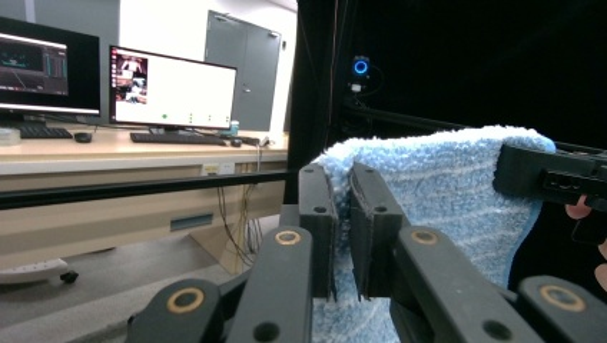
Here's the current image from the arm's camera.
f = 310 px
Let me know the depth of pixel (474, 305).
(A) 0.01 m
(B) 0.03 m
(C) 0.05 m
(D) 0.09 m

C

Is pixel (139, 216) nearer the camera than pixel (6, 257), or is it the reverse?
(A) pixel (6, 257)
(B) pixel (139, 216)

A

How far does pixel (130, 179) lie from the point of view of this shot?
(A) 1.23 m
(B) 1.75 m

A

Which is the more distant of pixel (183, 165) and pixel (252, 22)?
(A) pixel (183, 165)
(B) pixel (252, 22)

B

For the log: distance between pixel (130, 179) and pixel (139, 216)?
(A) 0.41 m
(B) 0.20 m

B

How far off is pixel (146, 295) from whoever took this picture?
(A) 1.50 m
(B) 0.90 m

A

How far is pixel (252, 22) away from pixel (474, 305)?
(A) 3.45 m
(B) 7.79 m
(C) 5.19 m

C

